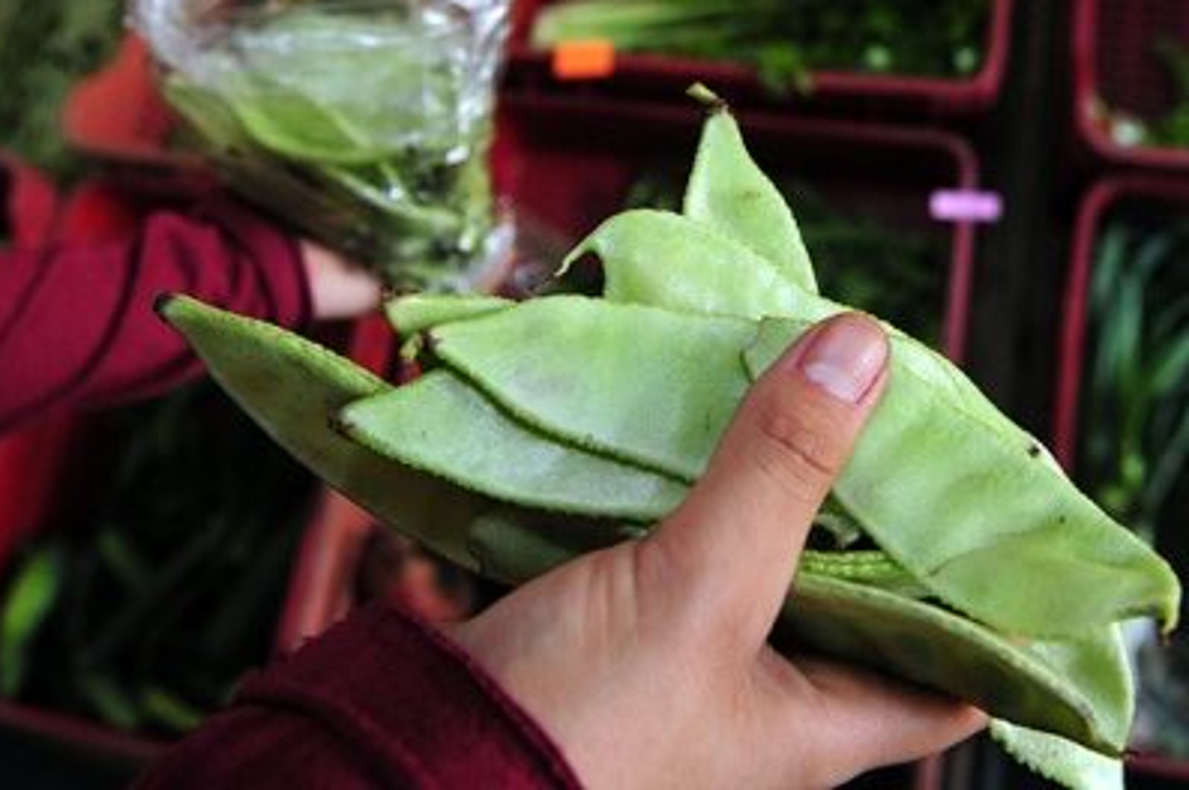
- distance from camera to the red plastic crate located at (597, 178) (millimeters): 1416
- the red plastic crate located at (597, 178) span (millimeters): 467
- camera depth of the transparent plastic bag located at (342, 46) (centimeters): 112.3
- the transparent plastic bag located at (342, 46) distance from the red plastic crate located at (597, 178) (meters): 0.317
